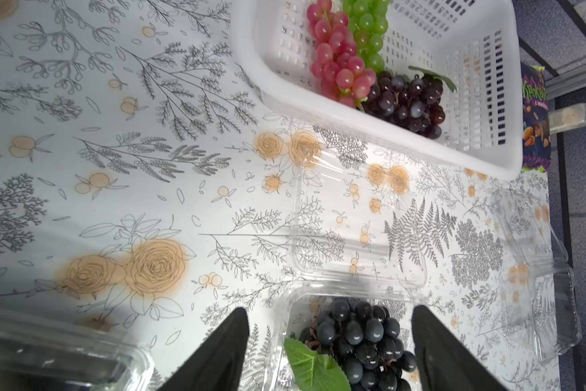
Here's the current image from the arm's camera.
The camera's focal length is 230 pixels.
Query: Check whether the white basket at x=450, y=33 sits less than 67 cm away from the jaw tips. Return a boolean.
Result: True
